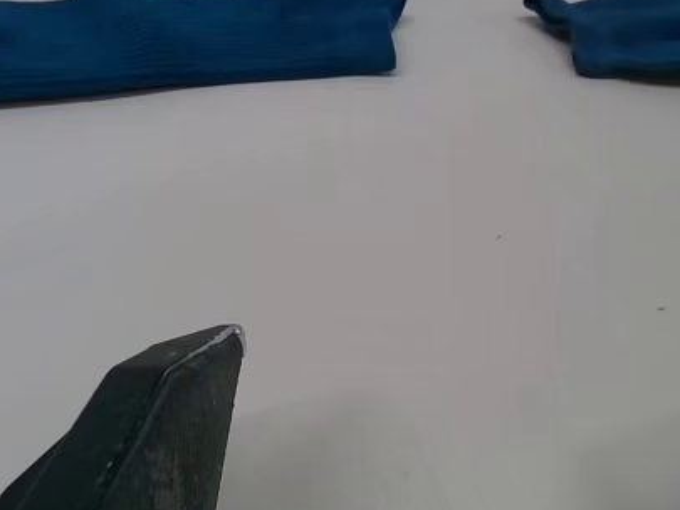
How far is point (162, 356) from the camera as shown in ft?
0.273

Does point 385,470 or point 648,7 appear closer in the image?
point 385,470

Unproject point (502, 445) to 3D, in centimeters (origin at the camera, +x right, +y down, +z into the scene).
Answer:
(3.1, 3.7, 12.5)

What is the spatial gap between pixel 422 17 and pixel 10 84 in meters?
0.177

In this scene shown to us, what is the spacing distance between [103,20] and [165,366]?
205 mm

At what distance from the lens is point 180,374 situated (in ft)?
0.256

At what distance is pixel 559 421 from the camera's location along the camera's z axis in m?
0.128

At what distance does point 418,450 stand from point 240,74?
167 mm

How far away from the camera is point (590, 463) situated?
0.120 meters

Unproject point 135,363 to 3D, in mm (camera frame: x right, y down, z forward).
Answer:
(-24, 13, 80)

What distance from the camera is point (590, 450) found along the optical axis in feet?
0.401

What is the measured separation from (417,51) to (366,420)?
193 mm

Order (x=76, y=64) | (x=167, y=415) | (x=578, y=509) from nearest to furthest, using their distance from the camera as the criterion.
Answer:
(x=167, y=415) < (x=578, y=509) < (x=76, y=64)

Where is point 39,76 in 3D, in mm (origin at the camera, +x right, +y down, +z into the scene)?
(-95, -57, 225)

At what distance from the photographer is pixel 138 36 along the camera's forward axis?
0.807 ft

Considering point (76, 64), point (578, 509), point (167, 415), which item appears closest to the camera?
point (167, 415)

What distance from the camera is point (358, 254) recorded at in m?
0.171

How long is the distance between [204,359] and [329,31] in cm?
21.1

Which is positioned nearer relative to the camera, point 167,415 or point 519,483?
point 167,415

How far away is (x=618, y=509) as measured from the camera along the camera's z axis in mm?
112

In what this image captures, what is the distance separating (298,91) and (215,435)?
0.580 feet

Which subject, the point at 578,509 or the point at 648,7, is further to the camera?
the point at 648,7

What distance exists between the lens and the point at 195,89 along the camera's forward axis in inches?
9.65
